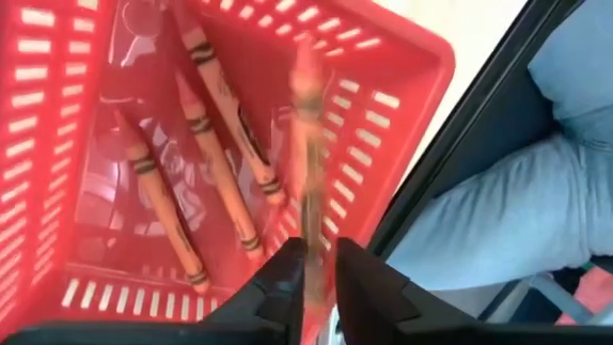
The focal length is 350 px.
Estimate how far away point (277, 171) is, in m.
0.16
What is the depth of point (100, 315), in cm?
14.7
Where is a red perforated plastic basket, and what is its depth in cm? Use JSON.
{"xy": [64, 255], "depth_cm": 15.1}
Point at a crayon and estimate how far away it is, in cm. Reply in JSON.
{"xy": [137, 151], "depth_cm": 14.0}
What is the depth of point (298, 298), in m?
0.07
